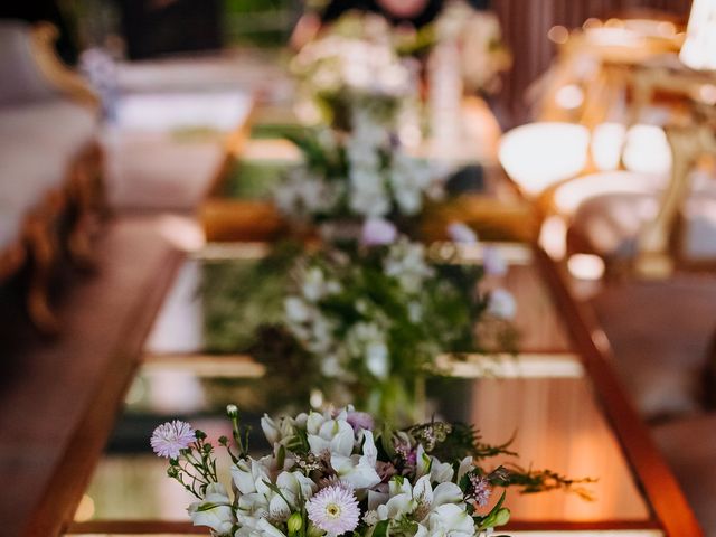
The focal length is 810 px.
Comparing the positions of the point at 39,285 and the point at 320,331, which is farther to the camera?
the point at 39,285

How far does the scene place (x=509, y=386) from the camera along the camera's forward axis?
1.48 metres

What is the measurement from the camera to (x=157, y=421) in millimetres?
1396

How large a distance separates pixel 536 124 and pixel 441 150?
0.85 m

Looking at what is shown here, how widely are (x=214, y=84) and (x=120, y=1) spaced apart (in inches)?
47.6

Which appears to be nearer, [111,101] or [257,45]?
[111,101]

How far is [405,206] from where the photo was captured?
1849mm

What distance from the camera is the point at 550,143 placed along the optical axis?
3.29 meters

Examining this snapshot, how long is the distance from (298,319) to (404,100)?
152 centimetres

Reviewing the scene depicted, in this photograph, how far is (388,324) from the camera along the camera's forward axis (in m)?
1.26

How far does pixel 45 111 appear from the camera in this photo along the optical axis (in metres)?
3.48

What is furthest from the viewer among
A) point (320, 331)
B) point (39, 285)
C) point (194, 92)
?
point (194, 92)

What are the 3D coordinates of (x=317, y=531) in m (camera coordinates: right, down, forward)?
(-0.03, 0.21, 0.64)

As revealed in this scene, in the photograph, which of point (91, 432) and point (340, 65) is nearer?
point (91, 432)

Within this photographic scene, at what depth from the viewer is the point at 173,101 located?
258 inches

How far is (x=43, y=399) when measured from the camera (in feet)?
7.48

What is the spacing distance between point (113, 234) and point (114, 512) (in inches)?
99.6

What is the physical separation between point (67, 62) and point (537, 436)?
15.1 ft

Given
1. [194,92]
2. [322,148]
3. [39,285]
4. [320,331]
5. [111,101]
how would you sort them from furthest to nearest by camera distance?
[194,92], [111,101], [39,285], [322,148], [320,331]

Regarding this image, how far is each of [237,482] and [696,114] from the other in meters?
1.89

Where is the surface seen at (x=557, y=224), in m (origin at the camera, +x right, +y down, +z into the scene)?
(0.85, -0.19, 3.46)

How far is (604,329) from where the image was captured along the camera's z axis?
74.4 inches

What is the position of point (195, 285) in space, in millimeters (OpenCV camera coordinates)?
(-387, 41, 1936)
